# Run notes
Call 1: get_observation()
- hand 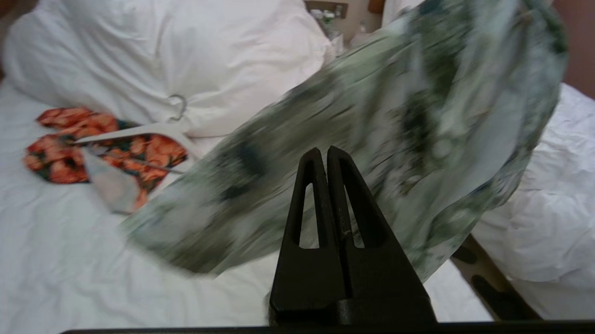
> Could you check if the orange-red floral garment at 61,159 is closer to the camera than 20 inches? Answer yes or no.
no
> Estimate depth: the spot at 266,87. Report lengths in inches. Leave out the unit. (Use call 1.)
39.4
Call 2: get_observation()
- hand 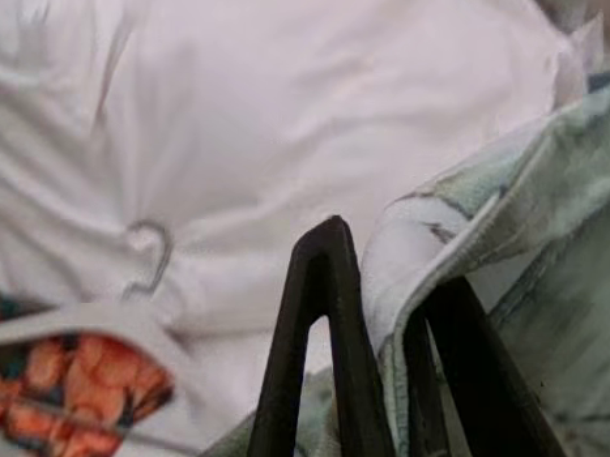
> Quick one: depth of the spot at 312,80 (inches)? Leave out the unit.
38.3
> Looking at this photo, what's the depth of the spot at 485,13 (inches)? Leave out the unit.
46.6
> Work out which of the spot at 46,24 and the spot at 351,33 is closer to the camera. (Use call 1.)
spot at 46,24
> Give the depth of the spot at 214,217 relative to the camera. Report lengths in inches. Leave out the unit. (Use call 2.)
37.4
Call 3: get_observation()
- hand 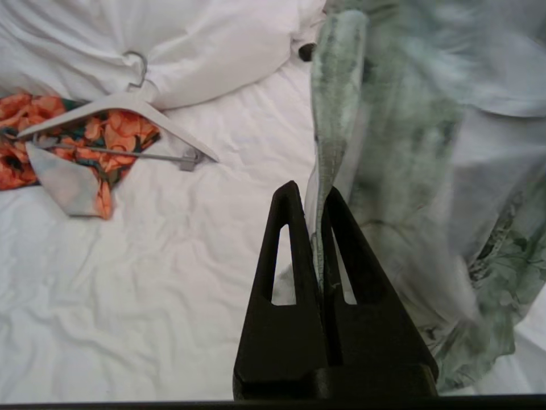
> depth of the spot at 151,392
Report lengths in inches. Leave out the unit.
18.1
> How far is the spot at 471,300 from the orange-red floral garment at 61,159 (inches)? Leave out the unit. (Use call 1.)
43.1
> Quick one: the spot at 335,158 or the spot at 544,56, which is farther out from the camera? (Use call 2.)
spot at 544,56
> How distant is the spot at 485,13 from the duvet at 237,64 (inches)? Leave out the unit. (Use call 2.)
16.5
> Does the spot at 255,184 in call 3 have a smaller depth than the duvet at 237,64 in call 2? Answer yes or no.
yes
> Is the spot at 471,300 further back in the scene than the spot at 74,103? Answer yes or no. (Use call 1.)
no
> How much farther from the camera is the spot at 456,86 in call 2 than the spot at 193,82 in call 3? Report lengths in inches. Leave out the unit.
9.0
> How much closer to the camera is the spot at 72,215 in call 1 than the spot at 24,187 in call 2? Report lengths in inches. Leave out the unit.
9.0
